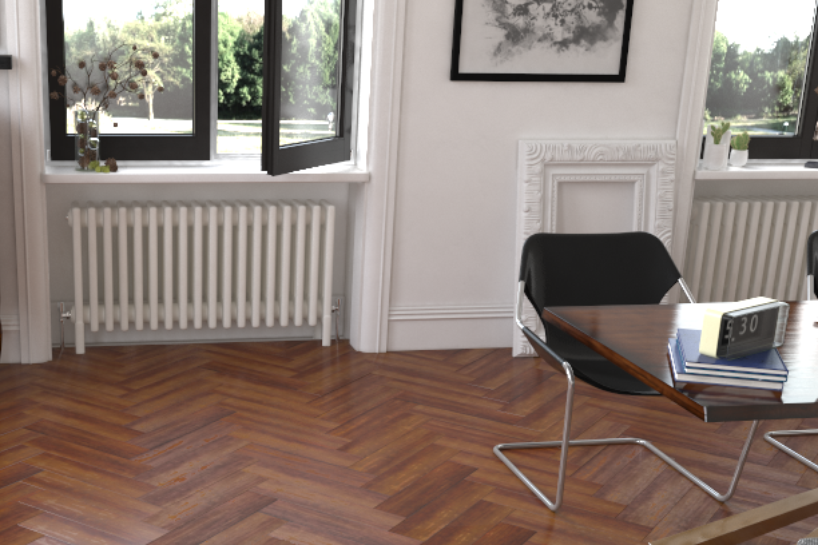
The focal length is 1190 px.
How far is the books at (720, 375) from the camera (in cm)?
323.6
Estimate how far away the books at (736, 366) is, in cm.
321.4
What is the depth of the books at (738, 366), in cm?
321.9
